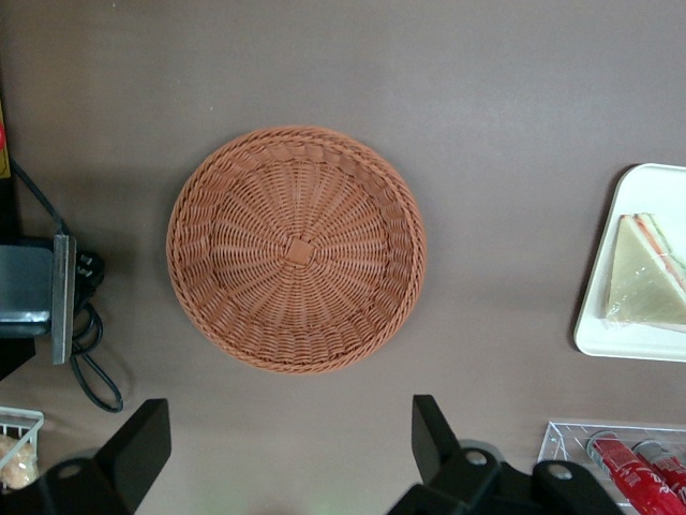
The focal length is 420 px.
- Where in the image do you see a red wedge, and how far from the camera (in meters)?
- This image doesn't seem to have a red wedge in it.
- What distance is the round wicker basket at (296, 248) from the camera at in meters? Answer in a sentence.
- The round wicker basket at (296, 248) appears at a camera distance of 0.507 metres.
